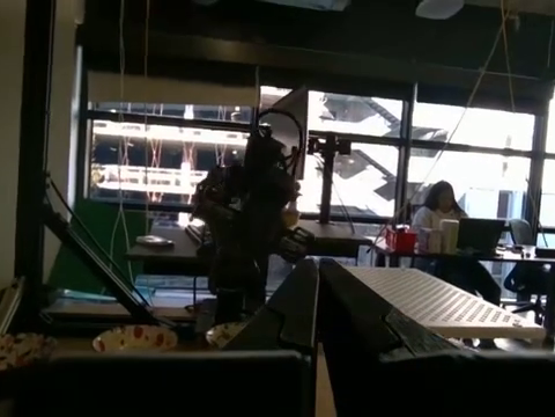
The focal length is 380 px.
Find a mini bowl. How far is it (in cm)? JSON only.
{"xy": [222, 331], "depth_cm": 64.3}
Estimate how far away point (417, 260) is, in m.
2.604
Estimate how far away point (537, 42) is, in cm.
339.7
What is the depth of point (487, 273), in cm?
267.3
